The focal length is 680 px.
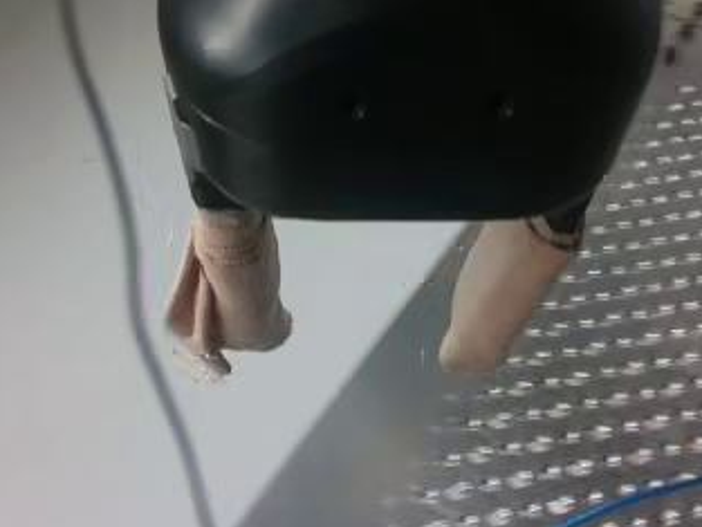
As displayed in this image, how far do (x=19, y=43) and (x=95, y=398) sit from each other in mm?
316

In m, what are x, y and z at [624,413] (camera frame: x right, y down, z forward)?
(0.129, 0.071, 0.324)

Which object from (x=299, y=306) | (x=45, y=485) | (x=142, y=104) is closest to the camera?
(x=45, y=485)

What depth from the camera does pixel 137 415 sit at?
32.7 centimetres

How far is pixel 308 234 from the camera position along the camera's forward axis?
396mm

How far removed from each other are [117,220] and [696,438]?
32.8 centimetres

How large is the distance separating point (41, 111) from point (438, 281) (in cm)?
29.6

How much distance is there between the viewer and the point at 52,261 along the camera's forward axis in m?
0.386

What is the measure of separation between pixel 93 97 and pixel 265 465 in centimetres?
29.8

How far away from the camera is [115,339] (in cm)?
35.4

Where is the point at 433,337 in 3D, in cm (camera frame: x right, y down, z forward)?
(4.3, 3.8, 35.1)

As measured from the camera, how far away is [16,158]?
43.6 centimetres

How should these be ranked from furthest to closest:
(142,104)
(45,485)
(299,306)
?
(142,104), (299,306), (45,485)

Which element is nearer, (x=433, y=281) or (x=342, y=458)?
(x=342, y=458)

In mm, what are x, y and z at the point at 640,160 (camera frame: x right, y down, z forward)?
(177, -63, 426)

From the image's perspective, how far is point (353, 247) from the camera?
1.275 ft

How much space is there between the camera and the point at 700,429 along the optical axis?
1.046ft

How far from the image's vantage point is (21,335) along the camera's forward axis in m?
0.356

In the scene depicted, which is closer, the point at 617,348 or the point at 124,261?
the point at 617,348

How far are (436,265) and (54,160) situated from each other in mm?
252

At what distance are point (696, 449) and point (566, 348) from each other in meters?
0.072

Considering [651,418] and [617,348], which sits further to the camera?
[617,348]

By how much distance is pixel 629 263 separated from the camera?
37.9cm
